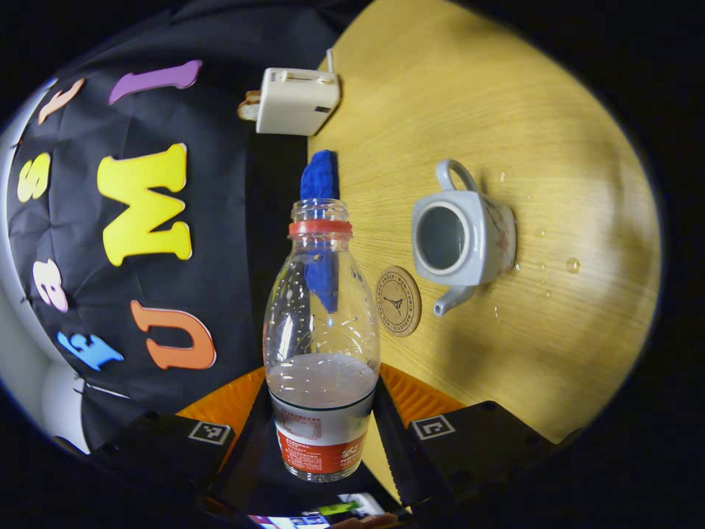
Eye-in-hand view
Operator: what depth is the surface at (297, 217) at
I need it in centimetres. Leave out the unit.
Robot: 9.8
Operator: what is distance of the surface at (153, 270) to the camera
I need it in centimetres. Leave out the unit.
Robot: 45.5
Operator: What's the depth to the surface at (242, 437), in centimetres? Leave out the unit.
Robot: 5.8
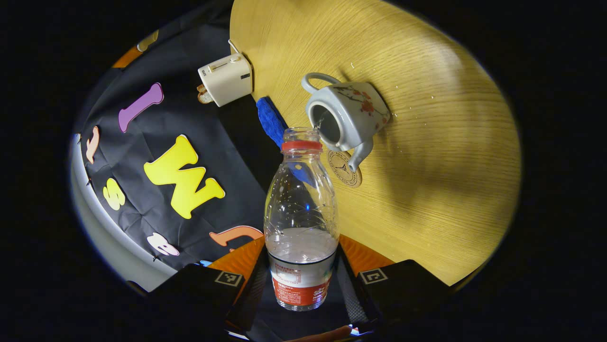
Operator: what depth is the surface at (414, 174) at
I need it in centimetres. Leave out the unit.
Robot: 14.9
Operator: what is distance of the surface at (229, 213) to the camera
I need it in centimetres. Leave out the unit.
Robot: 58.4
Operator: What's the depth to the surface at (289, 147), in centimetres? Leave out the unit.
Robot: 9.6
